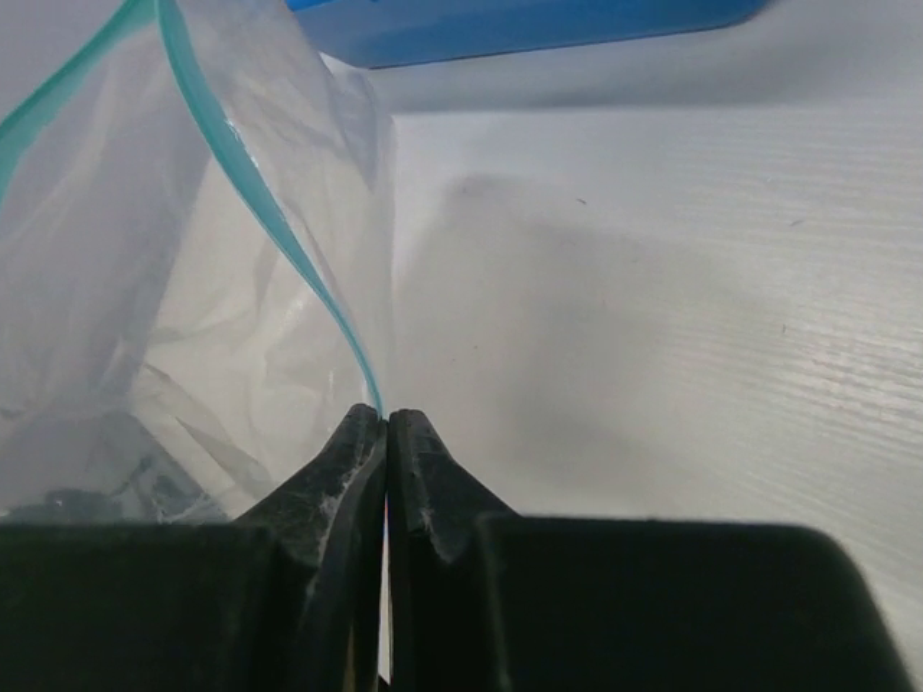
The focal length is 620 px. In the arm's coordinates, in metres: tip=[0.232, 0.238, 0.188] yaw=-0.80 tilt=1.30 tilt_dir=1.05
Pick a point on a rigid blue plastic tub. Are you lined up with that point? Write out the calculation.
Rigid blue plastic tub: pixel (374, 32)
Where the gripper would land if lowered vertically: (690, 475)
Gap right in the image: about -0.144 m
Gap up in the image: about 0.302 m
Image right, in the arm's axes = (cos(yaw), sin(yaw)) = (cos(-0.80), sin(-0.80)) = (0.697, -0.717)
Image up, in the arm's axes = (-sin(yaw), cos(yaw)) = (0.717, 0.697)
Move = gap right * image right + gap up * image up = -0.144 * (0.697, -0.717) + 0.302 * (0.717, 0.697) = (0.116, 0.314) m
New position = tip + move = (0.232, 0.238) + (0.116, 0.314) = (0.348, 0.552) m
Distance to move = sqrt(0.116^2 + 0.314^2) = 0.335 m
Lined up (within 0.02 m)? 0.335 >= 0.02, so no
